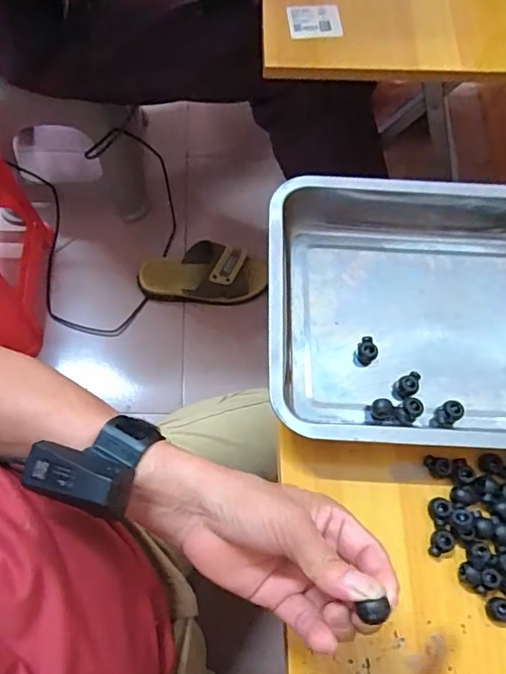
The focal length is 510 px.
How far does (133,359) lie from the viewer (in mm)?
963

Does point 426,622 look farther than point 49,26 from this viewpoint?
No

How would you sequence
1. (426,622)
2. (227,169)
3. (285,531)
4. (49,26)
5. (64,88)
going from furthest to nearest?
(227,169) → (64,88) → (49,26) → (426,622) → (285,531)

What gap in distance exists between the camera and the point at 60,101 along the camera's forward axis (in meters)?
0.819

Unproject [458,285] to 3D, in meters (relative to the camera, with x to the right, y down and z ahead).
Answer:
(0.192, -0.043, 0.524)

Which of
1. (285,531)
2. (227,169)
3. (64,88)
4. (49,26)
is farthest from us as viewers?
(227,169)

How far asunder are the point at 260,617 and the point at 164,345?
0.518 meters

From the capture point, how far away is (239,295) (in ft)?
3.338

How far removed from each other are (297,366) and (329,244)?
0.132 meters

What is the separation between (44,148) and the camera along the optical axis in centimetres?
113.4

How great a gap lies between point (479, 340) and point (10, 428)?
0.409 meters

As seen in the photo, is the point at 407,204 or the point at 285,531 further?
the point at 407,204

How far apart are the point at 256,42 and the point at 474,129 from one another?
834 millimetres

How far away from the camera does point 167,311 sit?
1.003m

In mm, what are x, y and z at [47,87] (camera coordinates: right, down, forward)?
(-316, -369, 797)

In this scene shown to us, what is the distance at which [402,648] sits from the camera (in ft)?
1.215

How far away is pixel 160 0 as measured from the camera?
651 millimetres

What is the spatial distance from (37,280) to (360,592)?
3.045 feet

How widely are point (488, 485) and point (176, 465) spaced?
25.9 centimetres

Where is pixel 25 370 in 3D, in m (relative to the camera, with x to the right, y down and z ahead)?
(-0.166, 0.026, 0.354)

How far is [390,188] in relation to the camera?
50.6 centimetres

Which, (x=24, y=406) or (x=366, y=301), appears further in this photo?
(x=366, y=301)

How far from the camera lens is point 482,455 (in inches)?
17.31
